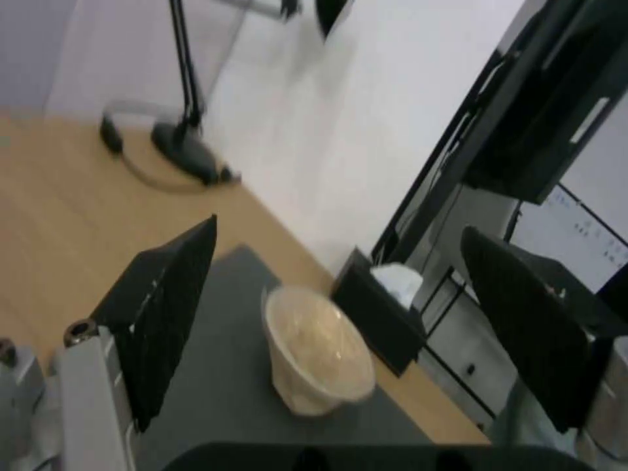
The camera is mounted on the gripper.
Report the depth value at the paper bowl @ (318,350). -> 0.473 m
Depth comparison between the spot at pixel (499,114) and the spot at pixel (27,256): which is farther? -> The spot at pixel (499,114)
depth of the spot at pixel (446,272) -> 2.672 m
Tell me whether the spot at pixel (171,74) is closer to the camera than the spot at pixel (191,188). Reply YES or NO. -> NO
Is the spot at pixel (506,164) less than 0.5 m out from the lens? Reply YES or NO. -> NO
What's the depth to the spot at pixel (341,122)? -> 0.784 m
